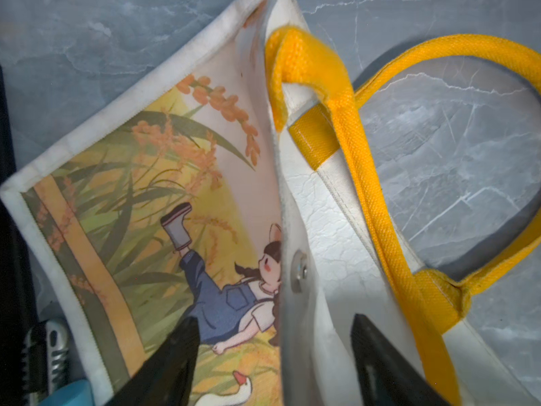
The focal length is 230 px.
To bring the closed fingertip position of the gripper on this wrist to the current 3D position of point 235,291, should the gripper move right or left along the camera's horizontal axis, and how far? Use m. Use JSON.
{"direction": "left", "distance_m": 0.030}

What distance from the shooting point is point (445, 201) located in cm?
18.2

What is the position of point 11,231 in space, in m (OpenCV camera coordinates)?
(-0.204, 0.021, 0.186)

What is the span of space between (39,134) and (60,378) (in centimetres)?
18.2

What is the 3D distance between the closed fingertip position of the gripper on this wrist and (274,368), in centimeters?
10.1

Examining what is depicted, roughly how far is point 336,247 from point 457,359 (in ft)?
0.388

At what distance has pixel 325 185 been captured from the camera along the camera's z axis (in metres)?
0.185

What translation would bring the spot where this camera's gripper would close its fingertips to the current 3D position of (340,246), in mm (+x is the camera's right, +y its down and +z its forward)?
(53, -17, 83)

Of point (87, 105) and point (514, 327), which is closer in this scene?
point (514, 327)

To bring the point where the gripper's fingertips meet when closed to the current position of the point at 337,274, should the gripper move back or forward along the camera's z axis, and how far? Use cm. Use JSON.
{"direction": "forward", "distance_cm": 8.1}

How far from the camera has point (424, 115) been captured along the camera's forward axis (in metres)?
0.190

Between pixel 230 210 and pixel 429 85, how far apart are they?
0.201m

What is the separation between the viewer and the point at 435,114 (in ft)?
0.624

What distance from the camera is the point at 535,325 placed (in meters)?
0.168

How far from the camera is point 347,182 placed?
185 mm

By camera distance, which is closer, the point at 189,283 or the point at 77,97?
the point at 189,283

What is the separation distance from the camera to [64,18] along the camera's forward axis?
0.213 metres

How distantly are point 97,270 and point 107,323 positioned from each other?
3.9 centimetres

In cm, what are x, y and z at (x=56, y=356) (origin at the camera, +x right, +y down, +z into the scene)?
(-15.7, 10.6, 17.4)

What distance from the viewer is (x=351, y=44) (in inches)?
7.89

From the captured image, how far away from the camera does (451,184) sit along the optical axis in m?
0.183

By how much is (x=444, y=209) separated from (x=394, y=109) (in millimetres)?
89

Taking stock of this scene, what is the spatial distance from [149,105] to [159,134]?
1.06 inches

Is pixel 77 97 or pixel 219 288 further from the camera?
pixel 77 97

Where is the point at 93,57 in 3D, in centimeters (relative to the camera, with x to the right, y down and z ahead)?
(-15.8, -12.3, 20.7)
